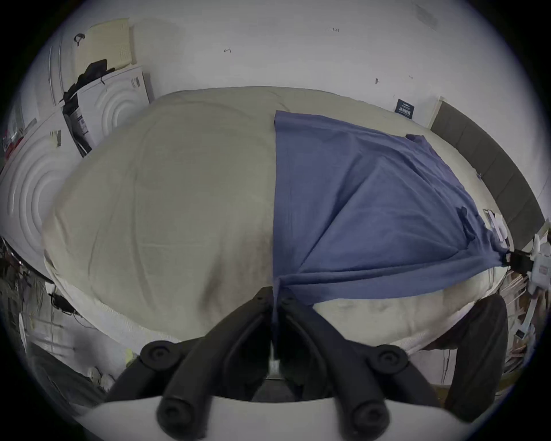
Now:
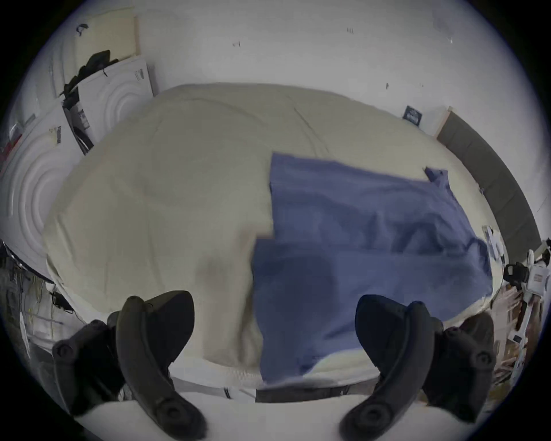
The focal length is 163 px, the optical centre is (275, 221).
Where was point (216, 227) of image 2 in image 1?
[196, 199]
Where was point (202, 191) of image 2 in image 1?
[187, 172]
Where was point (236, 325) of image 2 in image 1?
[207, 293]
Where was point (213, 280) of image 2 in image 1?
[187, 246]
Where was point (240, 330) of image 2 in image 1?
[211, 299]
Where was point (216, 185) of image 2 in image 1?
[200, 166]
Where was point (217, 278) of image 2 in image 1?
[192, 244]
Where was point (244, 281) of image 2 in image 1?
[218, 247]
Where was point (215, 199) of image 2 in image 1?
[198, 177]
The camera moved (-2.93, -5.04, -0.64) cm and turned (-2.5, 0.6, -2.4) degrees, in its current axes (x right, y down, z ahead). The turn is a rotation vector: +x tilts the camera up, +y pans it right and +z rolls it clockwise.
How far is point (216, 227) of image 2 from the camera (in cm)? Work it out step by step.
In image 1: (196, 199)
Lens distortion: too large to triangulate
Depth ≈ 20.7 cm
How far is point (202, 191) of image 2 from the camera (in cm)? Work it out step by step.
In image 1: (187, 172)
Lens distortion: too large to triangulate
Depth ≈ 23.6 cm
